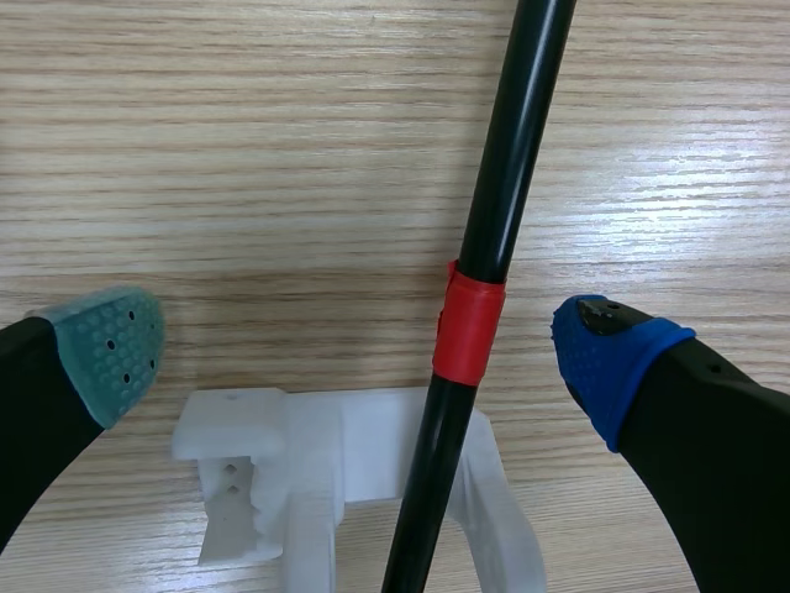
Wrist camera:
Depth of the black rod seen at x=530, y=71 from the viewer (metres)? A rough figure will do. 0.08
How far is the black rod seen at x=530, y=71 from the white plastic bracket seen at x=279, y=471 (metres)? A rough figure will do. 0.11
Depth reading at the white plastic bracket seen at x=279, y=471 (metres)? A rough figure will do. 0.13
